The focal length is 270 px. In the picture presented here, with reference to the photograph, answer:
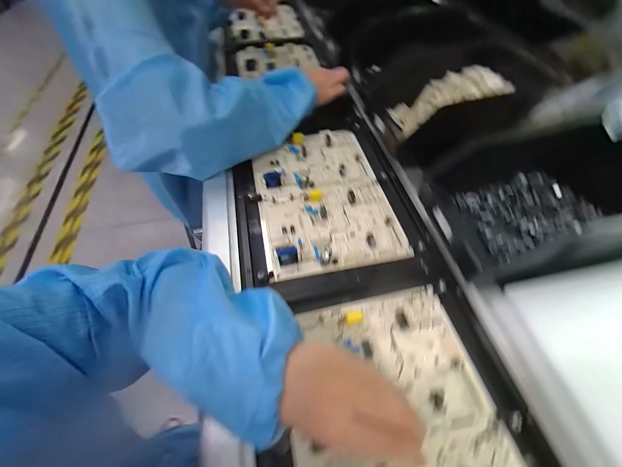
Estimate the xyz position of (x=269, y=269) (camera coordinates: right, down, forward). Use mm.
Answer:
(-53, 46, 342)

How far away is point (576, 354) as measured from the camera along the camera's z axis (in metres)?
0.28

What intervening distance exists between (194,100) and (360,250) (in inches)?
12.13

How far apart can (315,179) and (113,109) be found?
0.31 metres

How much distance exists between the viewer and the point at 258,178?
445 mm

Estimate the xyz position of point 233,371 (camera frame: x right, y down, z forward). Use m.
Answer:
(-0.059, 0.105, 0.204)

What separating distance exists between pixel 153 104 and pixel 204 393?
360 millimetres

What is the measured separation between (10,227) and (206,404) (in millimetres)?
1696

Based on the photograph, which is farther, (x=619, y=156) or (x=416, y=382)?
(x=619, y=156)

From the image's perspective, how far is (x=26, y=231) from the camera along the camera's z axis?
1273 millimetres

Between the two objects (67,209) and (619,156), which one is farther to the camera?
(67,209)

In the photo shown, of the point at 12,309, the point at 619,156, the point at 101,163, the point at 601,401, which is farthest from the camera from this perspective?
the point at 101,163

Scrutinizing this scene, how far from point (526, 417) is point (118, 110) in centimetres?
60.5

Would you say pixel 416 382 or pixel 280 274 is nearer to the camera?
pixel 416 382

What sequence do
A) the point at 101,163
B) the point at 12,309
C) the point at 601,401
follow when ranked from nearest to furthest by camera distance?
1. the point at 12,309
2. the point at 601,401
3. the point at 101,163

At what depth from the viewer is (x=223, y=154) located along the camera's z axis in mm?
415

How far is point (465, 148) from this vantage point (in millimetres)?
325

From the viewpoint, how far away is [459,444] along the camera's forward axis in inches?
9.90

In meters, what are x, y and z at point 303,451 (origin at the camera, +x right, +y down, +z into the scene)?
(-0.007, 0.199, 0.246)

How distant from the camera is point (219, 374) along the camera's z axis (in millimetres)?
210

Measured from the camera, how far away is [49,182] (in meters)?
1.54

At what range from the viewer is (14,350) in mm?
185

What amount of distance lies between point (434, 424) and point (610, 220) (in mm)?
255
